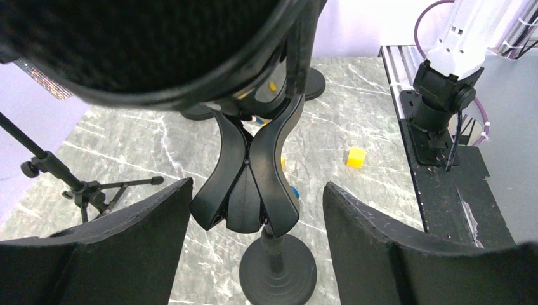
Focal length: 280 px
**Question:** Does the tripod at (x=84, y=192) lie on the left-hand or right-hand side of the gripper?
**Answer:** Left.

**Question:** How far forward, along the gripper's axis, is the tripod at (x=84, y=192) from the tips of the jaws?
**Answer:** Approximately 0.126 m.

